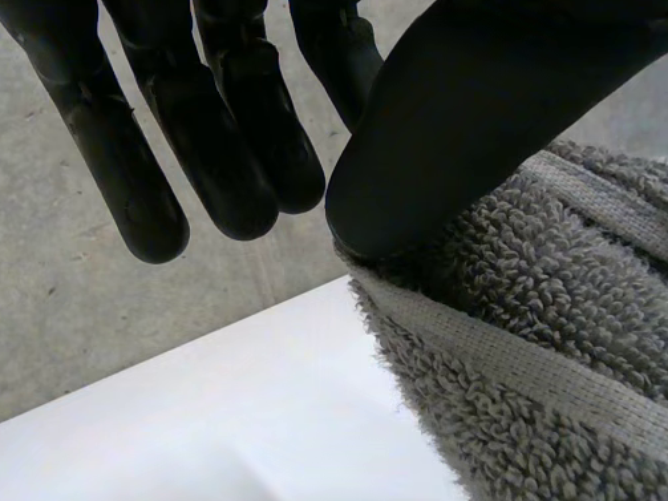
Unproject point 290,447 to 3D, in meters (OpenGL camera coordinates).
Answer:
(-0.029, -0.128, -0.339)

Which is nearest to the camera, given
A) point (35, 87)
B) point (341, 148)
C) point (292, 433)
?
point (292, 433)

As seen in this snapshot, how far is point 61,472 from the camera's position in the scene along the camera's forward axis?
0.367 meters

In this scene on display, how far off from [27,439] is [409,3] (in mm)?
639

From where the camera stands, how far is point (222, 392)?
1.406 ft

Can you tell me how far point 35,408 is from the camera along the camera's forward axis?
0.477m

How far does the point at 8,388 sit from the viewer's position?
468 mm

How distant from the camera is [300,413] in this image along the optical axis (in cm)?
37.4

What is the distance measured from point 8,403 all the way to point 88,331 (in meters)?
0.093

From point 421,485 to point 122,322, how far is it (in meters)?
0.354

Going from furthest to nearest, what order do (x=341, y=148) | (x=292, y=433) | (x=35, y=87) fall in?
1. (x=341, y=148)
2. (x=35, y=87)
3. (x=292, y=433)

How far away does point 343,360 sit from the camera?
17.12 inches

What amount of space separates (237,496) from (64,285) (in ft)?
0.960

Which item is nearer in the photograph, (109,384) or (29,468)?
(29,468)

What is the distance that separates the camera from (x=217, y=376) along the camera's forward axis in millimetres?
459

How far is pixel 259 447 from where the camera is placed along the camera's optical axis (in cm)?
34.6

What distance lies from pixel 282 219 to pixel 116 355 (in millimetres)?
229

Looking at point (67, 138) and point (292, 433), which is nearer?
point (292, 433)

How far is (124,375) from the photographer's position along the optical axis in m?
0.503

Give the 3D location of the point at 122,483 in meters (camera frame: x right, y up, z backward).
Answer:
(-0.141, -0.155, -0.340)

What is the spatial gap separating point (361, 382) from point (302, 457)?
0.087 meters

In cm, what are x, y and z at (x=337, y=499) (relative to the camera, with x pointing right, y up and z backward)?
(0.2, -13.6, -28.6)

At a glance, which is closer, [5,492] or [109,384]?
[5,492]
